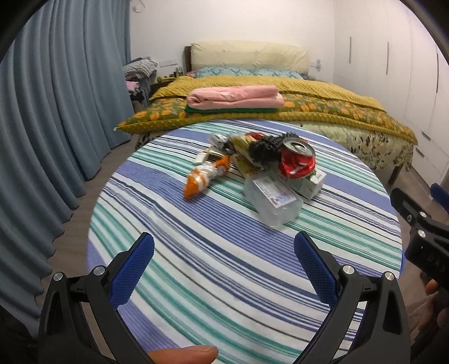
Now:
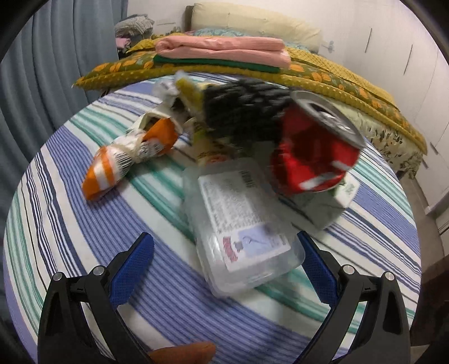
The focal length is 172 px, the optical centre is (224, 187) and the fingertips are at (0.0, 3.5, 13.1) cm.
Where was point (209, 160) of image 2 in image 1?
[250, 174]
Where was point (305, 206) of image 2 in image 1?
[299, 190]
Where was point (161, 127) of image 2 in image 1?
[226, 160]
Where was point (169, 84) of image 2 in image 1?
[219, 136]
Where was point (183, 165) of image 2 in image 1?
[236, 179]
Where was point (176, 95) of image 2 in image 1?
[224, 142]
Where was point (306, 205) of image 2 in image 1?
[299, 189]
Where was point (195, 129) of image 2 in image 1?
[237, 160]
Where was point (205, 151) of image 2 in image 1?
[248, 170]
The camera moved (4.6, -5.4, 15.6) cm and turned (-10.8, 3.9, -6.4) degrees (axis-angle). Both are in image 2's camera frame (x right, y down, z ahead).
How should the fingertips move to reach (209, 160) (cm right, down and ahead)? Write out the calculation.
Match in image 1: (250, 174)
Lens distortion: small
Corrected for the turn = (250, 174) rotated by (10.8, -3.9, 6.4) degrees = (242, 143)
Parallax in x = 242 - 209 = 33 px
Pixels from centre = 242 - 224 = 18 px
Depth = (focal length * move right - pixels from centre * move ahead) / parallax = (172 * 4.6 - 18 * 15.6) / 33 = (791.2 - 280.8) / 33 = 510.4 / 33 = 15.5 cm
Right of the camera = (x - centre x) * depth / focal length = (209 - 224) * 15.5 / 172 = -1.4 cm
Down from the camera = (y - centre y) * depth / focal length = (160 - 187) * 15.5 / 172 = -2.4 cm
Offset = (right, down, depth) - fingertips = (-1.4, -2.4, 15.5) - (0.0, 3.5, 13.1) = (-1.4, -5.9, 2.4) cm
Between the fingers? no
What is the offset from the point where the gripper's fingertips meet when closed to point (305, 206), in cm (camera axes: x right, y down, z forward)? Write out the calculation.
Match in image 1: (299, 190)
Lens distortion: small
Corrected for the turn = (299, 190) rotated by (10.8, -3.9, 6.4) degrees = (287, 165)
Parallax in y = 165 - 206 = -41 px
Pixels from centre = 165 - 187 = -22 px
Depth = (focal length * move down - pixels from centre * move ahead) / parallax = (172 * (-5.4) - (-22) * 15.6) / (-41) = (-928.8 - (-343.2)) / (-41) = -585.6 / (-41) = 14.3 cm
Right of the camera: about 7.4 cm
Down from the camera: about 1.8 cm
Offset = (right, down, depth) - fingertips = (7.4, 1.8, 14.3) - (0.0, 3.5, 13.1) = (7.4, -1.7, 1.2) cm
Between the fingers? no
